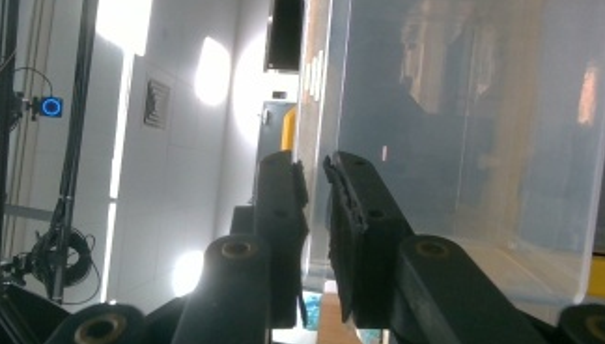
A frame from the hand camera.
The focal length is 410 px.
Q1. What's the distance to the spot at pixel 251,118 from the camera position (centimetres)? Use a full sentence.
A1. The camera sees the spot at pixel 251,118 at a depth of 372.1 centimetres.

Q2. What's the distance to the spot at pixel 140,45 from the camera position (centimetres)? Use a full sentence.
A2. The camera sees the spot at pixel 140,45 at a depth of 260.3 centimetres.

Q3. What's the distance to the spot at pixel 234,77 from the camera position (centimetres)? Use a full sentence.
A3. The camera sees the spot at pixel 234,77 at a depth of 377.5 centimetres.

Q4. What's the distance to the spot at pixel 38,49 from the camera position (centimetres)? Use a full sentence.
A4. The camera sees the spot at pixel 38,49 at a depth of 180.2 centimetres.

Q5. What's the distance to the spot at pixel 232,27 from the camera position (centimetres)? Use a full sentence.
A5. The camera sees the spot at pixel 232,27 at a depth of 382.5 centimetres.

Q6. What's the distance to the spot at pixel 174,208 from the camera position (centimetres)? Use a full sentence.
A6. The camera sees the spot at pixel 174,208 at a depth of 324.0 centimetres.

